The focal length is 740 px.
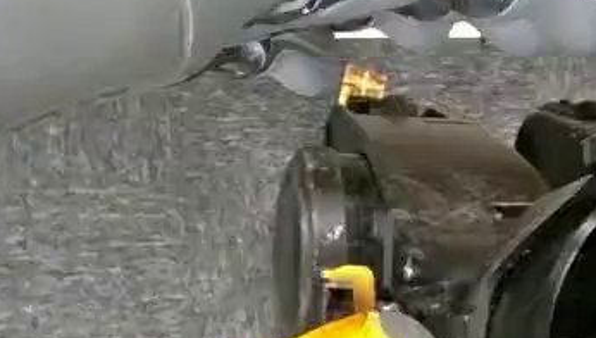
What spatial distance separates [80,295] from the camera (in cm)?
91.1

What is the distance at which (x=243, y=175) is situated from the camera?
3.169 ft

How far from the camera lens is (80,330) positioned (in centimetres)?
90.3

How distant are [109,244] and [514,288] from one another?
0.764 metres

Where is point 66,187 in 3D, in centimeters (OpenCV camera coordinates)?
(-26.7, 2.4, 93.5)

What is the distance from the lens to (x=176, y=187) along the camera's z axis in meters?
0.951

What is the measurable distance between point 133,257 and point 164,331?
0.096 meters

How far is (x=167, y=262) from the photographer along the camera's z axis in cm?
93.2

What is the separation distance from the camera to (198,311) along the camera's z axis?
3.032 feet

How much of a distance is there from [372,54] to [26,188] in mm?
457

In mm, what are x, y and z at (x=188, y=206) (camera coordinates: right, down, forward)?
(-129, 48, 949)

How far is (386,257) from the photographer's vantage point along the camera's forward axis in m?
0.382

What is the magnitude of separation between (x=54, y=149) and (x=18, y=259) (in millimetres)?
135

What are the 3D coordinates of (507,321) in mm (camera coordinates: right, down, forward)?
(64, 47, 216)

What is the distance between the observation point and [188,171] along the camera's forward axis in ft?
3.142

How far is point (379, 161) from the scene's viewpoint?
417mm
